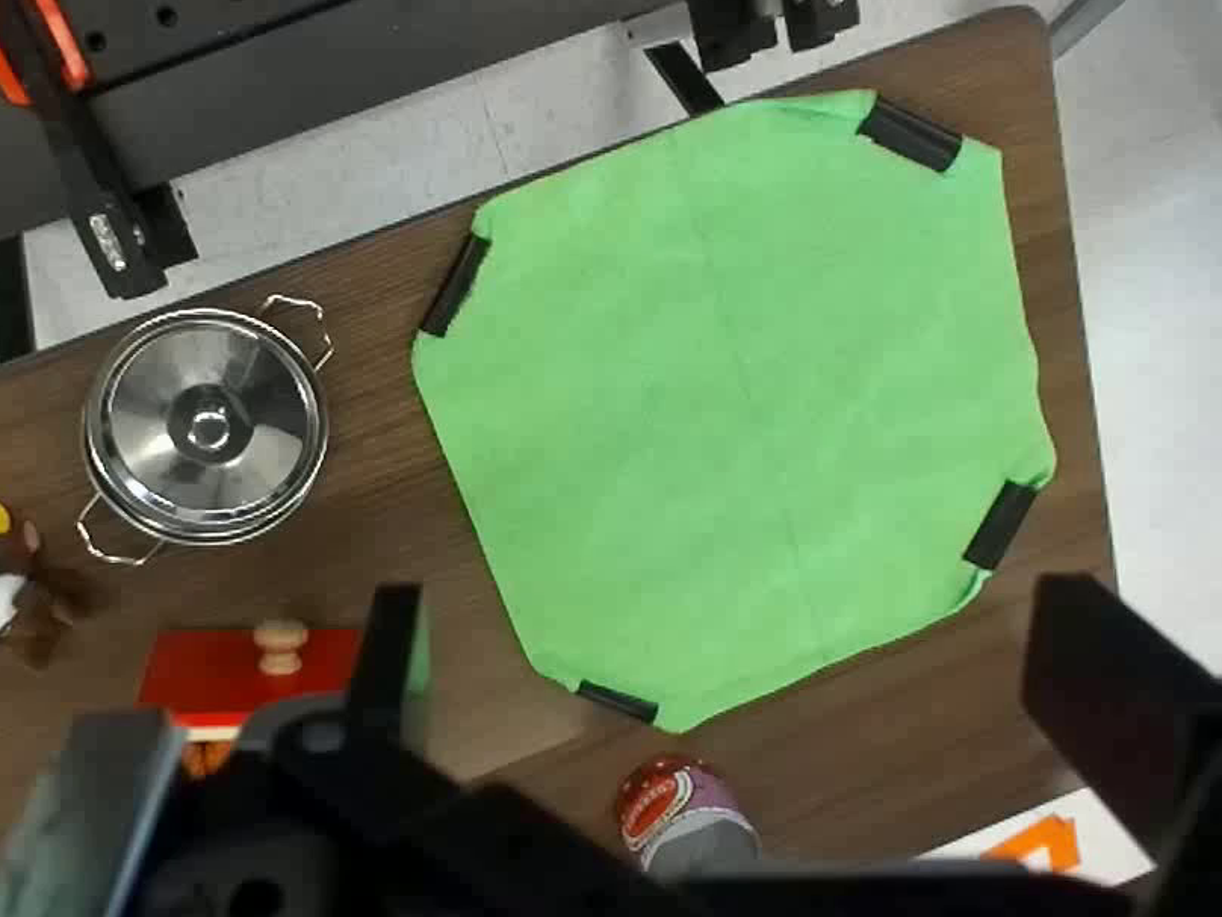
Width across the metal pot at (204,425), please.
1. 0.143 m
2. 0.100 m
2
